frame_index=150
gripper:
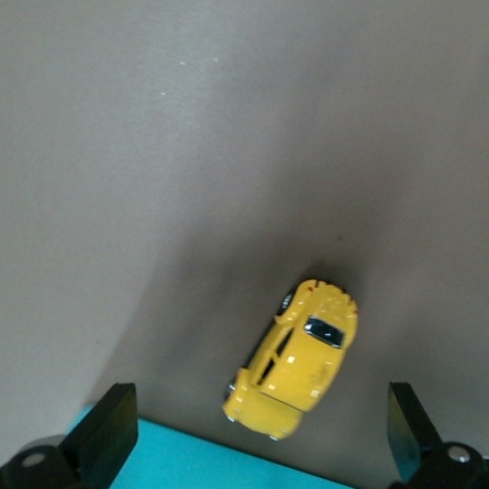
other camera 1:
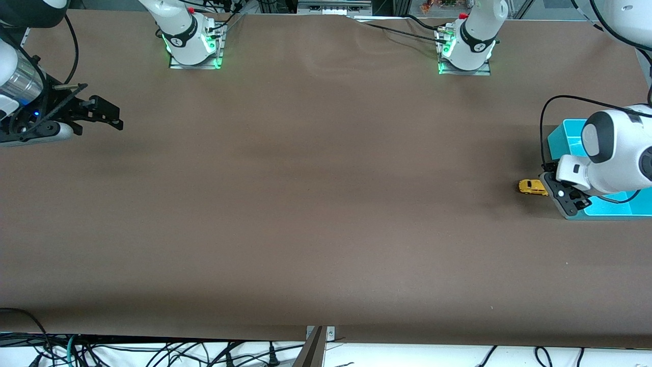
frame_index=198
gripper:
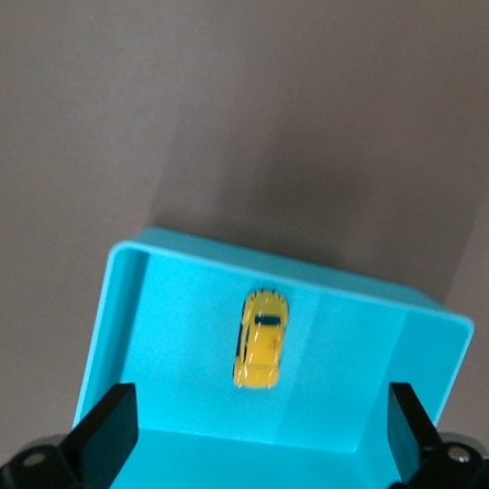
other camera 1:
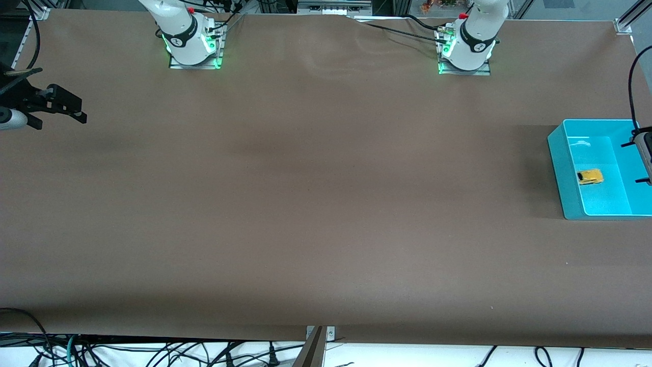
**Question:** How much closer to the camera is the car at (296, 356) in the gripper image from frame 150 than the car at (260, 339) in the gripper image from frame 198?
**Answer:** 17.7 cm

